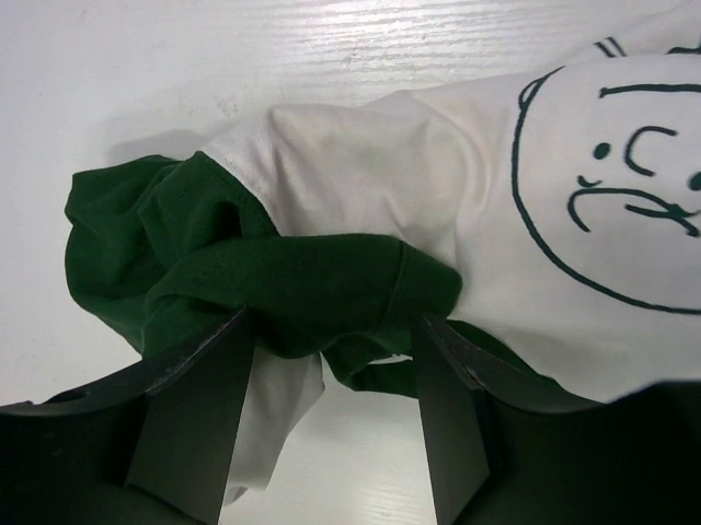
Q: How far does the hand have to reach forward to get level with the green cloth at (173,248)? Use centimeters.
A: 2.4 centimetres
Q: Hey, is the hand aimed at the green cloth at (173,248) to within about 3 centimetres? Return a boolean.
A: false
